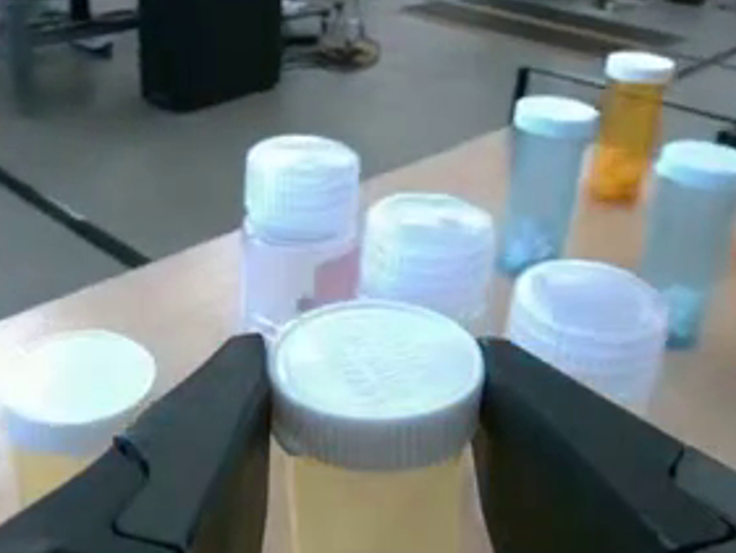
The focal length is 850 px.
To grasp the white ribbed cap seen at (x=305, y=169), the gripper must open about three centimetres.
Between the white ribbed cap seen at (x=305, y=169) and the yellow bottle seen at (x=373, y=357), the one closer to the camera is the yellow bottle.
